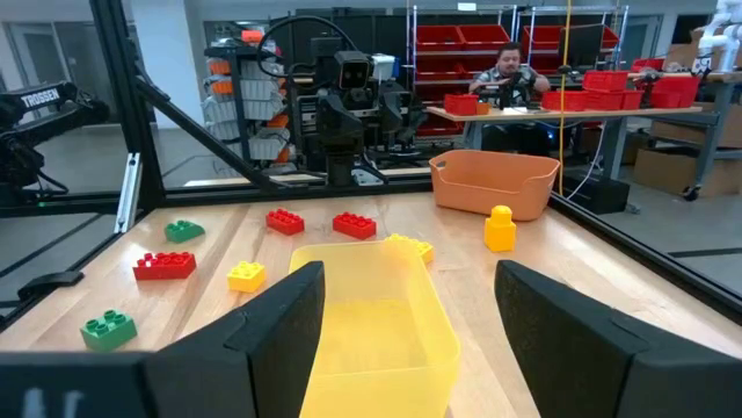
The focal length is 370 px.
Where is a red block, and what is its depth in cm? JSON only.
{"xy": [164, 266], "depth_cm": 45.0}
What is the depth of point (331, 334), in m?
0.353
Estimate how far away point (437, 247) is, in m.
0.517
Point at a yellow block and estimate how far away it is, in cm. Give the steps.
Pixel: (246, 278)
Edge pixels: (227, 276), (264, 276)
Size in the image = 264 - 227 = 37 px
Actual size ≈ 4.1 cm
Depth = focal length * actual size / size in the image = 370 * 4.1 / 37 = 41.0 cm
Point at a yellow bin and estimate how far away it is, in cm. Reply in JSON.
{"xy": [402, 388], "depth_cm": 23.4}
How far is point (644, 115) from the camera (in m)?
2.536
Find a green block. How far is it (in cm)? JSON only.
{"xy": [107, 331], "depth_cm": 33.6}
